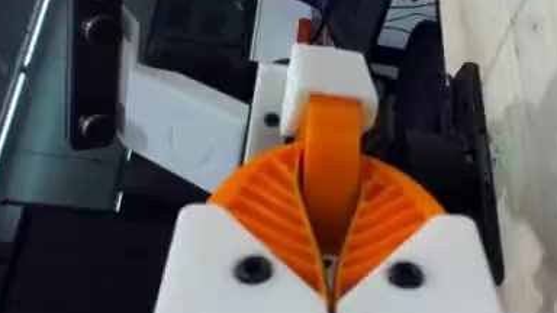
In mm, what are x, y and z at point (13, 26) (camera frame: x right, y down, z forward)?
(-1479, -733, 3050)

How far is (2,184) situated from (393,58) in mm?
2158

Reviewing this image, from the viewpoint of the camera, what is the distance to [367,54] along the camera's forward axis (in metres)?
1.04

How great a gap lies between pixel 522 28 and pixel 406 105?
1.33 metres

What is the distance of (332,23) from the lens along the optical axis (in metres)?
1.19

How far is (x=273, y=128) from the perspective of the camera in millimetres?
278

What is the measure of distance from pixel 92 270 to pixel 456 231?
1.87 m

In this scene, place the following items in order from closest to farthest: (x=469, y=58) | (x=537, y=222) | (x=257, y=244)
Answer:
(x=257, y=244), (x=537, y=222), (x=469, y=58)

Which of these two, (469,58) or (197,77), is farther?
(469,58)

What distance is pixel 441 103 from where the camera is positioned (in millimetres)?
503

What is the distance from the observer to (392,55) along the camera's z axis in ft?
7.50

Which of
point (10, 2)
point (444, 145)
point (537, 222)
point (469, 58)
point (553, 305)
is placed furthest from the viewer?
point (10, 2)

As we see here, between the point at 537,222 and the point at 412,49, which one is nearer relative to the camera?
the point at 537,222

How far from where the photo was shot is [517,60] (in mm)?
393

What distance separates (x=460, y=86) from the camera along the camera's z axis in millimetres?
467

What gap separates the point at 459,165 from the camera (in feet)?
1.36

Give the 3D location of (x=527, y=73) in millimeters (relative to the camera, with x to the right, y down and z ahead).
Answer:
(183, -61, 375)

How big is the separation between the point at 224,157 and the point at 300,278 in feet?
0.56

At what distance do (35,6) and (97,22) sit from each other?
3.20 meters

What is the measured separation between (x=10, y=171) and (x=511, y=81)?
304.4 centimetres

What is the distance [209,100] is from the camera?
1.014 feet

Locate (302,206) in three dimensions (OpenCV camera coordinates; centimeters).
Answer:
(0.8, 1.6, 16.9)

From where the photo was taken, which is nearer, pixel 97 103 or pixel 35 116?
pixel 97 103
